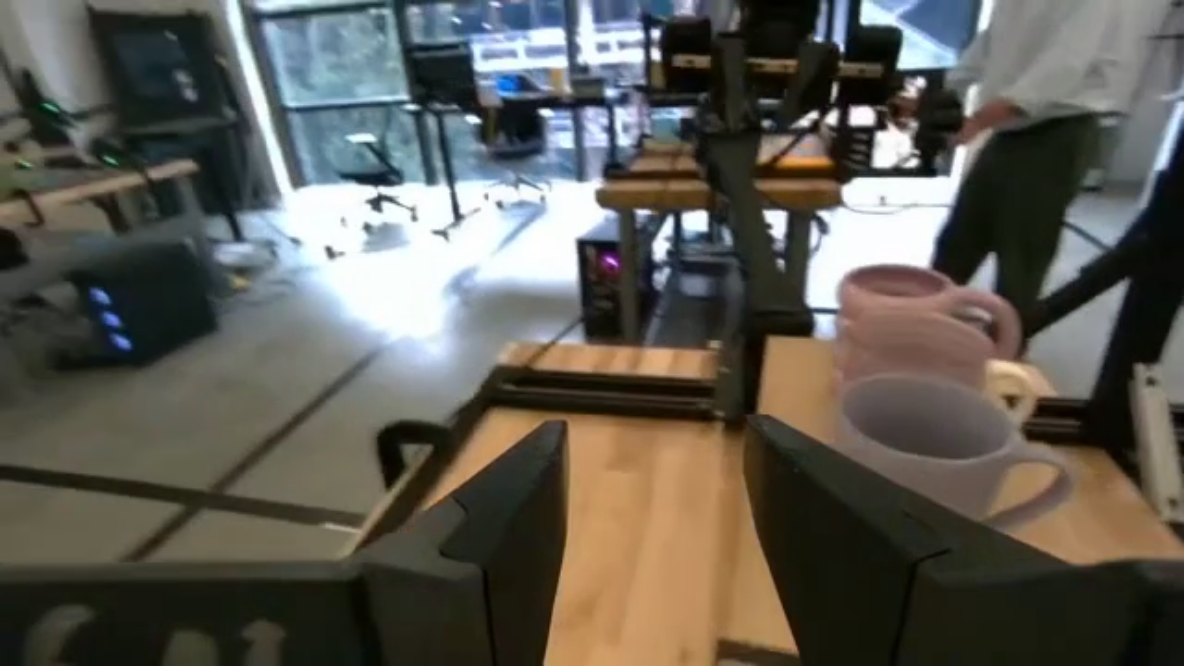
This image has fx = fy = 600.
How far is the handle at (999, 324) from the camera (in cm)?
43.8
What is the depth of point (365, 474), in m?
1.956
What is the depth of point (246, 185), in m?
4.294
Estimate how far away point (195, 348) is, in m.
2.854
